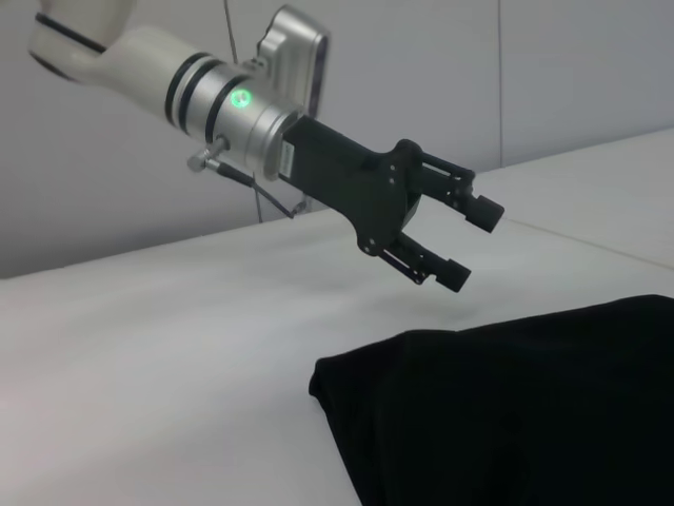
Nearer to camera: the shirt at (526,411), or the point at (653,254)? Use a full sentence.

In the comparison between the shirt at (526,411) and the point at (653,254), the closer to the camera is the shirt at (526,411).

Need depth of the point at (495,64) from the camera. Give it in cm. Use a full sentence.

From the lens, the point at (495,64) is about 94.4 cm away.

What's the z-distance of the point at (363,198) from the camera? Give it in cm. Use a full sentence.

From the lens, the point at (363,198) is about 41.0 cm away.

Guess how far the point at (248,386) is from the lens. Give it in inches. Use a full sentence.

From where the picture was taken, the point at (248,386) is about 16.7 in away.

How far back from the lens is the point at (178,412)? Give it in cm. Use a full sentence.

The camera sees the point at (178,412) at a depth of 40.3 cm.

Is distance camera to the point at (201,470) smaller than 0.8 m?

Yes

